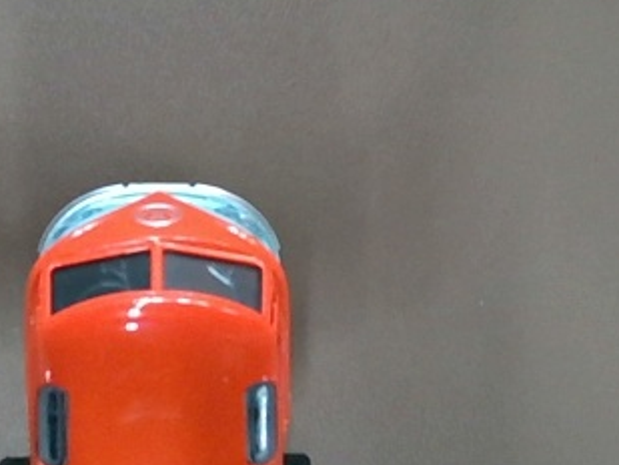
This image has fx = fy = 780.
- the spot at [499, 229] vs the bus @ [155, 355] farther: The spot at [499, 229].
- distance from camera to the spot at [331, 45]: 0.167m.
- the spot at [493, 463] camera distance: 0.196m.
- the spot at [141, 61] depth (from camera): 0.160m.
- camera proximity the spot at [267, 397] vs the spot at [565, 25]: The spot at [267, 397].
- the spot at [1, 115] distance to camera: 0.156m.
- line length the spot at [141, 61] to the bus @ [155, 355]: 0.068m.
